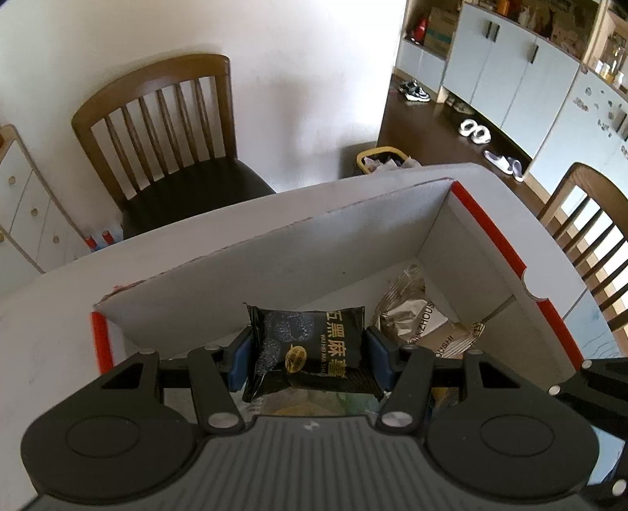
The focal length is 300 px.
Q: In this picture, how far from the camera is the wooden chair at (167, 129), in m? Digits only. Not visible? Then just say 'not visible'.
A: 0.738
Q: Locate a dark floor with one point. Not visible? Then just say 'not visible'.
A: (432, 117)
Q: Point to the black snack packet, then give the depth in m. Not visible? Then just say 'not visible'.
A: (310, 349), 0.127 meters
